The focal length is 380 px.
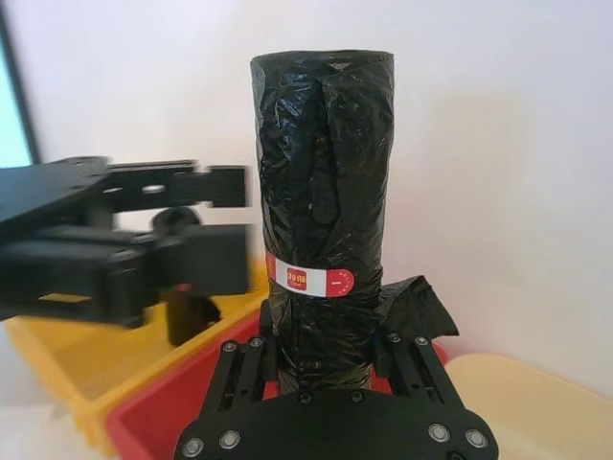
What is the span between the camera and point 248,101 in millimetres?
416

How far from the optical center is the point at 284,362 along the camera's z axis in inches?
5.79

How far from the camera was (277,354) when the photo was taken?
14.6 centimetres

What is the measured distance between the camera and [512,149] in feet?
0.929

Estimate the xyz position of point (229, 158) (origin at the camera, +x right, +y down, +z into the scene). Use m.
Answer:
(-0.097, -0.088, 0.465)

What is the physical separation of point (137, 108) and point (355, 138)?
52.1cm

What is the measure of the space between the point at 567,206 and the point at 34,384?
1.647 feet

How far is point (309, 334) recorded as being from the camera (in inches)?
5.44

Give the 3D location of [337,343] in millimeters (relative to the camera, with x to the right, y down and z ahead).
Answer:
(11, 42, 140)

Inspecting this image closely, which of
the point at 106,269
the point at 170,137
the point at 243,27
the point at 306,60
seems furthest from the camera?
the point at 170,137

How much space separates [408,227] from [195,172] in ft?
0.833

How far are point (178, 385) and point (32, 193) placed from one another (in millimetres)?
243

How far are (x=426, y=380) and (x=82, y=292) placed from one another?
0.352ft

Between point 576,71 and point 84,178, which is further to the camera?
point 576,71

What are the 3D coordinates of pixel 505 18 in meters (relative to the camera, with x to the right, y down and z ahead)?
(0.135, -0.145, 0.255)

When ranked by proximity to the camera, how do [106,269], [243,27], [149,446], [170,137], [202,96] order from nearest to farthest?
[106,269] → [149,446] → [243,27] → [202,96] → [170,137]

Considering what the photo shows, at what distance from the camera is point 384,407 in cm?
10.6

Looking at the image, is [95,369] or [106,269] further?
[95,369]

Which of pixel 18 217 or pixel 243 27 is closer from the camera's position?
pixel 18 217

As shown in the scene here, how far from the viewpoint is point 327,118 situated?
103 mm

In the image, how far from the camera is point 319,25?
338mm

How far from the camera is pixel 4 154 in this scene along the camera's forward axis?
0.769 m

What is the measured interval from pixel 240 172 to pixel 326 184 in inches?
2.08
